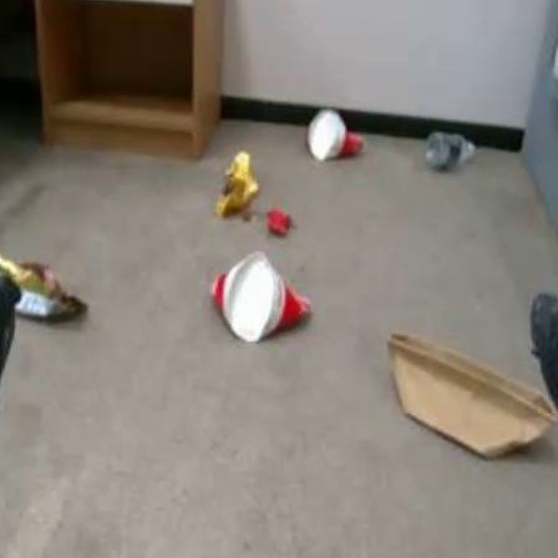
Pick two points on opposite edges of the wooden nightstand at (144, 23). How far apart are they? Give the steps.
Real span ≈ 43.2 cm
Opposite edges: (38, 21), (222, 25)
Span in pixels = √((222 - 38)² + (25 - 21)²) = 184 px
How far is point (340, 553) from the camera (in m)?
0.612
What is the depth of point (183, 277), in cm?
102.5
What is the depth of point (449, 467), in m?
0.711
